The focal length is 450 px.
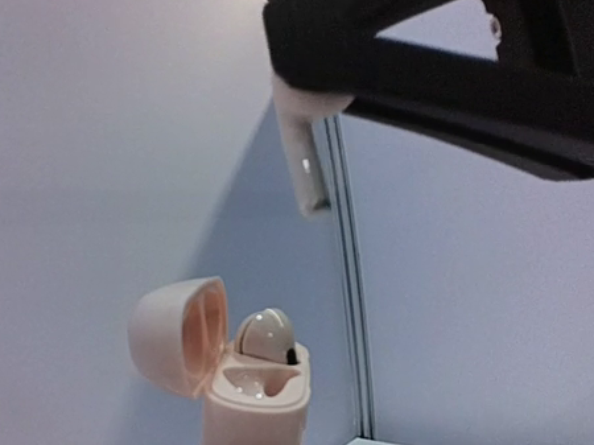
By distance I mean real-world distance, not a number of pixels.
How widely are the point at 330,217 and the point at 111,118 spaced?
49.9 centimetres

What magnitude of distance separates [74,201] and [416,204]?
0.607 meters

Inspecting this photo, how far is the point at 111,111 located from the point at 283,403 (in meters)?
0.581

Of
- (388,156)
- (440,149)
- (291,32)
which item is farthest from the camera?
(388,156)

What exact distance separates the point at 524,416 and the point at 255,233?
589 mm

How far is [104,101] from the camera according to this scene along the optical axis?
560 millimetres

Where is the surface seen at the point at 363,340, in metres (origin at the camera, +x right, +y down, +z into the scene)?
(0.143, 0.246, 0.923)

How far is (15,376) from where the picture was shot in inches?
16.51

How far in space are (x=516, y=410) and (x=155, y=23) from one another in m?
0.903

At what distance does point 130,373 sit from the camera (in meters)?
0.536

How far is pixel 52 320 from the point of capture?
1.535 ft

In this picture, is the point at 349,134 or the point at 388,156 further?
the point at 349,134

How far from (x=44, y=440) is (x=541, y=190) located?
81.5cm

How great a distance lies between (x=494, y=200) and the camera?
0.745 m

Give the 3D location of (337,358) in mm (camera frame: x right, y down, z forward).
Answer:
(84, 273, 880)

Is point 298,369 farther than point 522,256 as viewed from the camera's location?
No

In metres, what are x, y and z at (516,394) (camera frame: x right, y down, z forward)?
(0.402, 0.300, 0.708)

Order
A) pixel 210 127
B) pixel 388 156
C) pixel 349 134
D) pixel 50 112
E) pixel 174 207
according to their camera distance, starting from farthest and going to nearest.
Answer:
pixel 349 134 > pixel 388 156 > pixel 210 127 > pixel 174 207 > pixel 50 112

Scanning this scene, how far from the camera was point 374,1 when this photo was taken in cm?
7.0

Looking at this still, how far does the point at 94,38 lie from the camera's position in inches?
21.80

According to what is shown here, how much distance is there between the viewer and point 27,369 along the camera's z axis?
43.3 cm

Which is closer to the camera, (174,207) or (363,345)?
(174,207)

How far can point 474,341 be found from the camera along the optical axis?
77.0 cm
